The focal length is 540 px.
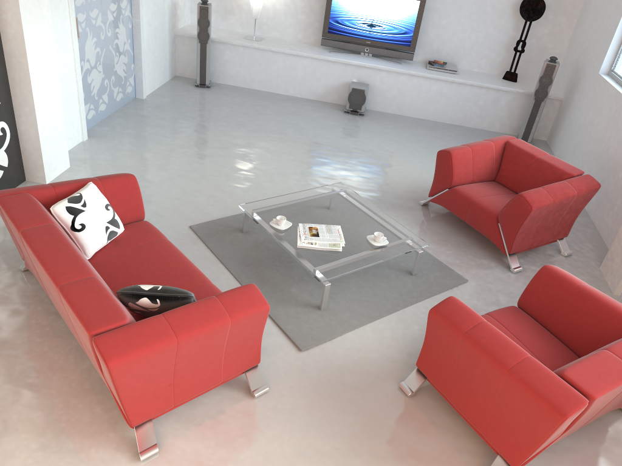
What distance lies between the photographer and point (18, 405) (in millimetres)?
2935

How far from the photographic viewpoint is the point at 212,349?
2.85 metres

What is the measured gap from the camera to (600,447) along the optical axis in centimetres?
319

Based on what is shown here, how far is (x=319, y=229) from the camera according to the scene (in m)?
4.25

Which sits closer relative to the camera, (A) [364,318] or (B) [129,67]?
(A) [364,318]

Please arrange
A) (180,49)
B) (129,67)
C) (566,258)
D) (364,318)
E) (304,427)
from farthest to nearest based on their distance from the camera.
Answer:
(180,49) → (129,67) → (566,258) → (364,318) → (304,427)

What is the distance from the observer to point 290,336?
363 cm

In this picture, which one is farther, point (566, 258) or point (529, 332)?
point (566, 258)

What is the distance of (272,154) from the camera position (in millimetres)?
6115

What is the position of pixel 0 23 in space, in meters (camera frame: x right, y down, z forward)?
(-2.43, -1.64, 4.22)

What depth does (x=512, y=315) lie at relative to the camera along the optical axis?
3504 mm

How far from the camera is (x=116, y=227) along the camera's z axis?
3.66 metres

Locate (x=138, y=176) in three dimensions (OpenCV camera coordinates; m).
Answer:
(-1.69, -0.55, 5.28)

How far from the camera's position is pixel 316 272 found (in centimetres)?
382

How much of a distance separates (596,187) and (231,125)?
4109mm

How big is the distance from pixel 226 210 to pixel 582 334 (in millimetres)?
3060

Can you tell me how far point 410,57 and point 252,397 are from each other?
6025 millimetres

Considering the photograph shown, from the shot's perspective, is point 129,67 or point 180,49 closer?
point 129,67

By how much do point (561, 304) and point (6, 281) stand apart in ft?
12.2

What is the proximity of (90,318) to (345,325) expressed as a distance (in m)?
1.82

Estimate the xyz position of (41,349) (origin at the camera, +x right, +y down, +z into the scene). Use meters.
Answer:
(-1.65, 0.71, 3.29)

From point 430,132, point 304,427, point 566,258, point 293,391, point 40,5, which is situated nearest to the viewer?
point 304,427

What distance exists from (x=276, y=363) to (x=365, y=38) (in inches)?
225
